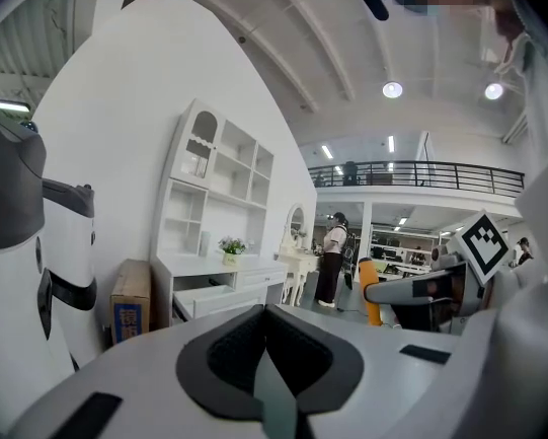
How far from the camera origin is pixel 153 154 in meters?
0.933

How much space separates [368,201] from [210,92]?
4.753m

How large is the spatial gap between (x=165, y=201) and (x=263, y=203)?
982 millimetres

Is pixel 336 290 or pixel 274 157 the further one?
pixel 336 290

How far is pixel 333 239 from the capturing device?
2.261 metres

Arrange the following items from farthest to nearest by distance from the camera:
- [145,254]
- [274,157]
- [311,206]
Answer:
[311,206] > [274,157] > [145,254]

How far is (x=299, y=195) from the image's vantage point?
2688 mm

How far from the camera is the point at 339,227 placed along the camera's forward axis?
7.624ft

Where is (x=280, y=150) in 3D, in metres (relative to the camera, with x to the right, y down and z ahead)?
(0.095, -1.026, 2.190)

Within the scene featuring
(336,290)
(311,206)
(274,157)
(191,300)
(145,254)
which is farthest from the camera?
(311,206)

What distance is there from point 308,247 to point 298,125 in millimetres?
4443

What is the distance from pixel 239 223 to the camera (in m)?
1.636

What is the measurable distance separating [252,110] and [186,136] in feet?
3.902

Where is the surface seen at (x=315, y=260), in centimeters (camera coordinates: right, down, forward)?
(67.1, 64.6, 236.6)

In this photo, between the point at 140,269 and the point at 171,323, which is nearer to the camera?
the point at 171,323

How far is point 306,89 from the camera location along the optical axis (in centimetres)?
435.1

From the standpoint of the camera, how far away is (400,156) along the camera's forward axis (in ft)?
14.156

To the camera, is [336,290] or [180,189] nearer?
[180,189]

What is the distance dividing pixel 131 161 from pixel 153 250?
0.665 m

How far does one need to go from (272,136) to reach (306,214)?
4.976 ft

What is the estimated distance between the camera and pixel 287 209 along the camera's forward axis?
240.1 cm

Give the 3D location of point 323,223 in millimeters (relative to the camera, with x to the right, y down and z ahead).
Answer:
(1659, 126, 5009)

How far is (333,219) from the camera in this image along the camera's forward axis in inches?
96.24
